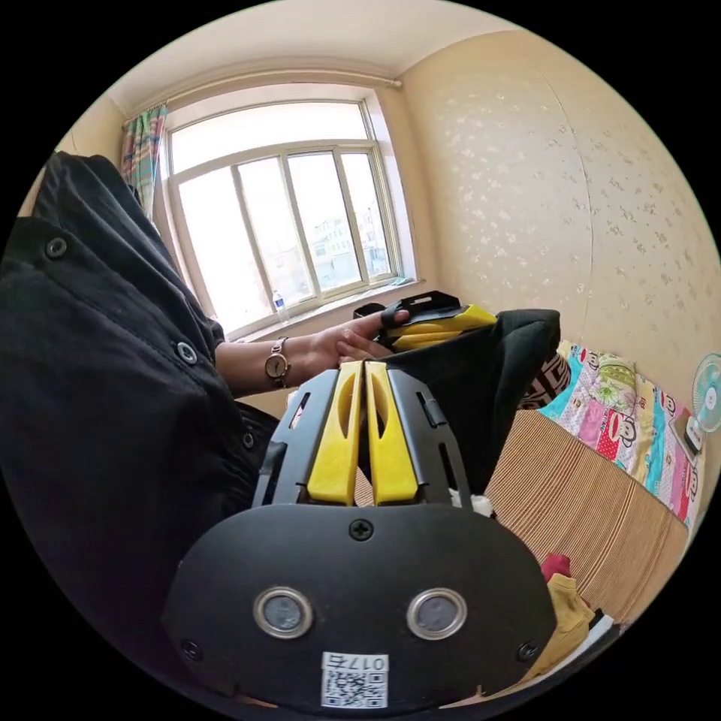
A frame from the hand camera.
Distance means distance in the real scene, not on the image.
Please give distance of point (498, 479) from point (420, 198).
Straight line: 211.2cm.
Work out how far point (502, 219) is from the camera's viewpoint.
I'd say 107.0cm.
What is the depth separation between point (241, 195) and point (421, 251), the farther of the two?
About 62.1cm.
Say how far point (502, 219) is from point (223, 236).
Estimated: 202.8cm.
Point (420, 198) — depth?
Estimated at 148.4cm.
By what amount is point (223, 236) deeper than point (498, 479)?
I'd say 61.7cm.
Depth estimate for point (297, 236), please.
Around 140.2cm.
